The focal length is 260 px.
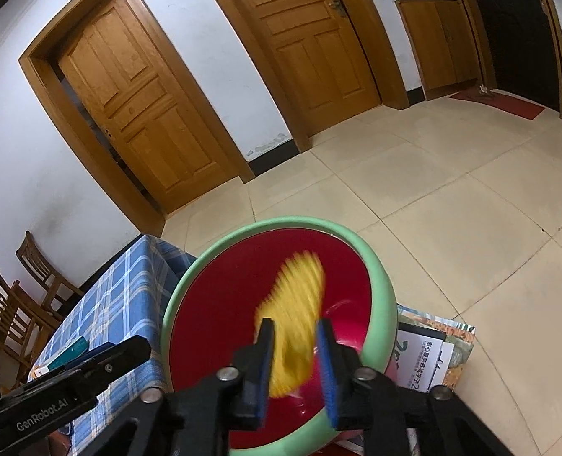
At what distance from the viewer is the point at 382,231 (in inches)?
36.53

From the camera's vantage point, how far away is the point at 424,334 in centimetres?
32.6

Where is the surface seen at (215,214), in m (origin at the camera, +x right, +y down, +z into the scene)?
(-0.439, -0.097, 1.685)

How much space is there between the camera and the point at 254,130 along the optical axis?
1.65m

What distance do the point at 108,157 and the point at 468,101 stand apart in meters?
2.86

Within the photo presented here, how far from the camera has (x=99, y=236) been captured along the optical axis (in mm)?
1748

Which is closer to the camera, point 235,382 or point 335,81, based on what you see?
point 235,382

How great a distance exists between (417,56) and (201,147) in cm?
184.9

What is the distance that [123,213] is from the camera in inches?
67.59

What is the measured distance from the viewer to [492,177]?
850 mm

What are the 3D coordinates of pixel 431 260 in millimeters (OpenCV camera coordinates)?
(495, 93, 737)

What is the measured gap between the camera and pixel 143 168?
74.15 inches

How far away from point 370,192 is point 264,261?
3.112 ft

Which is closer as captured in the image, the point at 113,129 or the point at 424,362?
the point at 424,362

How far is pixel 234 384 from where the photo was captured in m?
0.07

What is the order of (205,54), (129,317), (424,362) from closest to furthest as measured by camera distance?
(129,317)
(424,362)
(205,54)

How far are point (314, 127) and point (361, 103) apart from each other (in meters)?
0.48

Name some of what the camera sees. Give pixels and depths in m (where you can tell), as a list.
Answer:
- blurred foam net [293, 326]
- bin [192, 288]: 0.293 m
